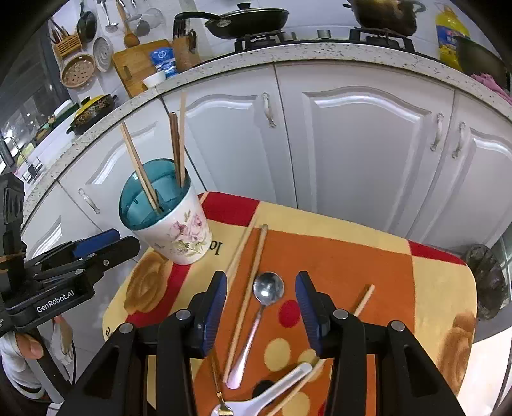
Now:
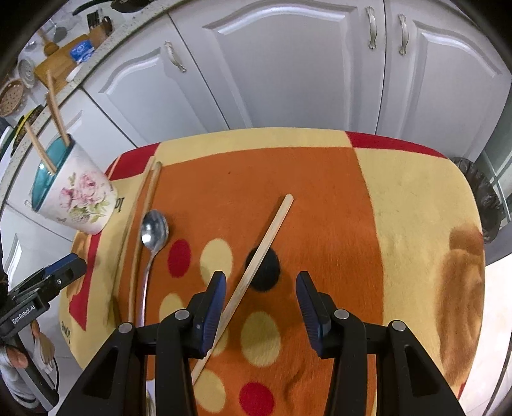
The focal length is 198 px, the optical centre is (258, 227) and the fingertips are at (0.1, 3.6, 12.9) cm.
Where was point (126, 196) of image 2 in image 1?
[225, 243]
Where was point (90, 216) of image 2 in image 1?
[188, 251]
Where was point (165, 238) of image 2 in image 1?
[280, 297]
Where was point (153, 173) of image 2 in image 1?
[261, 233]
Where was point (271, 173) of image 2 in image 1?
[360, 266]
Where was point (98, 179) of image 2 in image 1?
[203, 220]
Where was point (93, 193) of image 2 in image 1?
[198, 232]
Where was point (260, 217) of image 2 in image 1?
[351, 297]
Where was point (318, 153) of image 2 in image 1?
[390, 256]
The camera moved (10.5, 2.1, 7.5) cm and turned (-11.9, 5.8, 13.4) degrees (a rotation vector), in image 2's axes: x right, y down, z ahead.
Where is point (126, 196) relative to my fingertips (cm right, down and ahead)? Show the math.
Same point in image 1: (225, 243)
Lens distortion: too large to triangulate
Depth by eye ≈ 23.7 cm
Right of the camera ≈ -18.9 cm
Down from the camera ≈ -4.4 cm
Offset = (right, down, depth) − fingertips = (-18.9, -4.4, 23.7) − (0.1, 3.6, 12.9) = (-19.0, -8.0, 10.8) cm
Between the fingers? no
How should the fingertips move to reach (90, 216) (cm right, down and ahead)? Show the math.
Same point in image 1: (188, 251)
Lens distortion: too large to triangulate
Depth by eye ≈ 20.1 cm
Right of the camera ≈ -23.4 cm
Down from the camera ≈ -1.5 cm
Offset = (right, down, depth) − fingertips = (-23.4, -1.5, 20.1) − (0.1, 3.6, 12.9) = (-23.5, -5.1, 7.2) cm
Between the fingers? no
